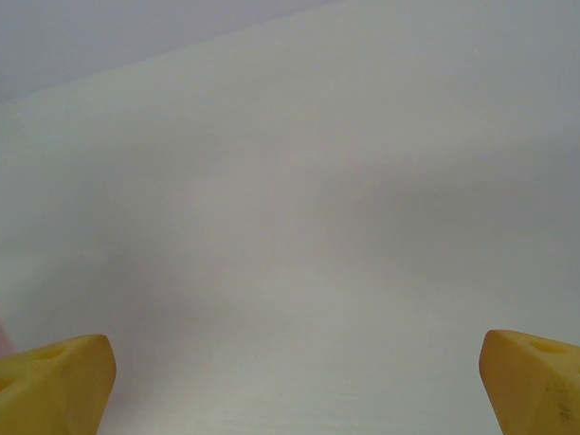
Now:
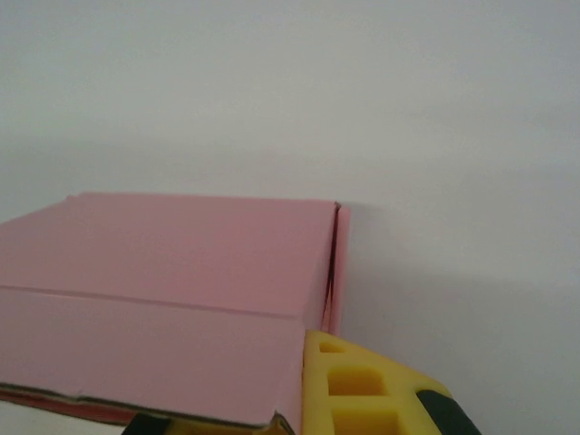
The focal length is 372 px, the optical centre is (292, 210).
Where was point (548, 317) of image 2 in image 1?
[361, 303]
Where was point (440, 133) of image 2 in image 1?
[313, 179]
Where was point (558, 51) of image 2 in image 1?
[401, 87]
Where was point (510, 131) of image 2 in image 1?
[358, 169]
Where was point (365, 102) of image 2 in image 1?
[266, 162]
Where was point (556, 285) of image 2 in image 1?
[369, 282]
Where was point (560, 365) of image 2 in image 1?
[362, 331]
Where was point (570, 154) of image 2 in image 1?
[394, 182]
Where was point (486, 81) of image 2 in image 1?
[348, 127]
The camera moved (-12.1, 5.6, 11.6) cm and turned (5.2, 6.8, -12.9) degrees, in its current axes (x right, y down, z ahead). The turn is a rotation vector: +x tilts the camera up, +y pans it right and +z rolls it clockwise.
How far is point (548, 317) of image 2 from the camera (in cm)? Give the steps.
Same point in image 1: (361, 303)
Lens distortion: small
Without the rotation = (361, 303) rotated by (-5.2, -6.8, 12.9) degrees = (291, 347)
Shift in x = 291 - 548 = -257 px
Pixels from centre = 291 - 292 = -1 px
Depth = (focal length * move right - pixels from centre * move ahead) / shift = (372 * (-12.1) - (-1) * 11.6) / (-257) = (-4501.2 - (-11.6)) / (-257) = -4489.6 / (-257) = 17.5 cm
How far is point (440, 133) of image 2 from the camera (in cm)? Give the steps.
Same point in image 1: (313, 179)
Lens distortion: small
Without the rotation = (313, 179) rotated by (-5.2, -6.8, 12.9) degrees = (272, 213)
Shift in x = 272 - 440 = -168 px
Pixels from centre = 272 - 292 = -20 px
Depth = (focal length * move right - pixels from centre * move ahead) / shift = (372 * (-12.1) - (-20) * 11.6) / (-168) = (-4501.2 - (-232)) / (-168) = -4269.2 / (-168) = 25.4 cm
